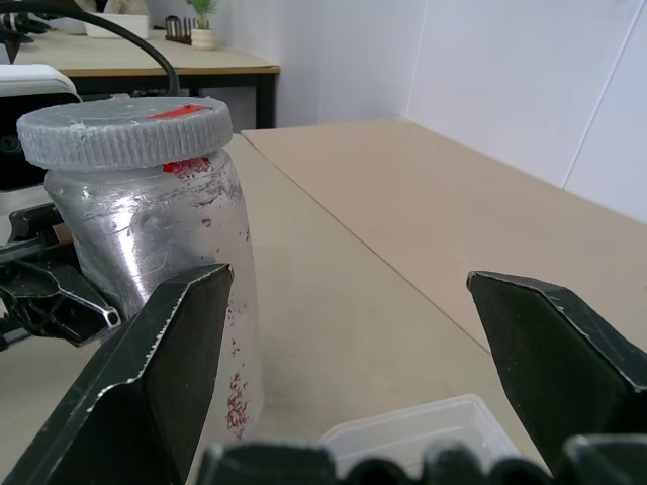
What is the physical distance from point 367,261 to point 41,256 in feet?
1.16

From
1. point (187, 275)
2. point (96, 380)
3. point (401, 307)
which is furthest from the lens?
point (401, 307)

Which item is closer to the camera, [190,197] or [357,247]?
[190,197]

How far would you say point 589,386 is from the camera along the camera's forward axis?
6.3 cm

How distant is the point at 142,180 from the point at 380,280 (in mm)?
341

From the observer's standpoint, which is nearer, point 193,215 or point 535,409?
point 535,409

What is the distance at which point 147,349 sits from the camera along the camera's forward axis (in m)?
0.06

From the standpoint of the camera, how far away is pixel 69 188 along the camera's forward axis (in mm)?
108

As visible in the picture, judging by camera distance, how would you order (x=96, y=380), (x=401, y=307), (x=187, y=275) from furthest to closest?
(x=401, y=307), (x=187, y=275), (x=96, y=380)

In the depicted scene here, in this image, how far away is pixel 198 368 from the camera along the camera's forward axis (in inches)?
3.08

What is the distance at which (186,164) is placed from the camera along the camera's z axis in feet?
0.38

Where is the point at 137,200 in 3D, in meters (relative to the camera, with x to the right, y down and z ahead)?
(-0.048, -0.011, 0.109)

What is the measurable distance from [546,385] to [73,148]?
0.12 metres

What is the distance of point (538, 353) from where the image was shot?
7.4 cm

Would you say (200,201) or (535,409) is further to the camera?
(200,201)

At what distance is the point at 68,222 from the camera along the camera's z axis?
0.12 m

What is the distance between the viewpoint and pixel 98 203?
0.354ft

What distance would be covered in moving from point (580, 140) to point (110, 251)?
790 mm

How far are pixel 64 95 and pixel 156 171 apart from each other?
8.9 centimetres

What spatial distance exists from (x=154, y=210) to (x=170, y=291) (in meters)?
0.04

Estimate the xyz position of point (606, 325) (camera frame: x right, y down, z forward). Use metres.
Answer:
(0.050, 0.015, 0.066)

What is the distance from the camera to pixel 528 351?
0.08 meters

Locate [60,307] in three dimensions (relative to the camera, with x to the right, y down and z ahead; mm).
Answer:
(-79, 21, 124)
